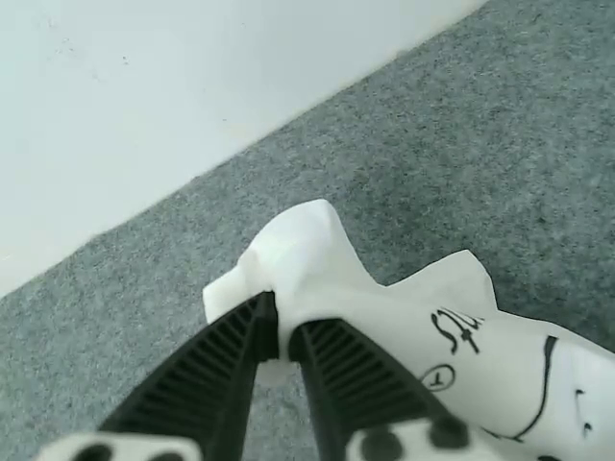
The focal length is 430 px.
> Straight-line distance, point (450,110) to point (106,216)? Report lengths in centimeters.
Roughly 30.7 centimeters.
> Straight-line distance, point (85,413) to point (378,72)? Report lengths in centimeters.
Roughly 36.9 centimeters.
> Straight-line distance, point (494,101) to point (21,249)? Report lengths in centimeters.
Roughly 40.8 centimeters.
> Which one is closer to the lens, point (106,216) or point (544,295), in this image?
Point (544,295).
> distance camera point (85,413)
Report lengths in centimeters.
Roughly 33.6 centimeters.
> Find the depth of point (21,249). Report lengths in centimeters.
Roughly 37.1 centimeters.
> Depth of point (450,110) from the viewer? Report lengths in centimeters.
Roughly 34.8 centimeters.
